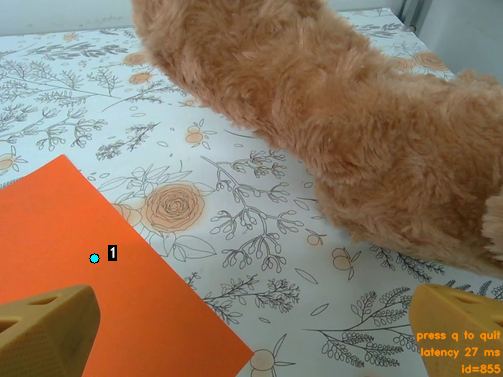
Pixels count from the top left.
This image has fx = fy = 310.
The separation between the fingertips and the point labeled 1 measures 12.1 cm.
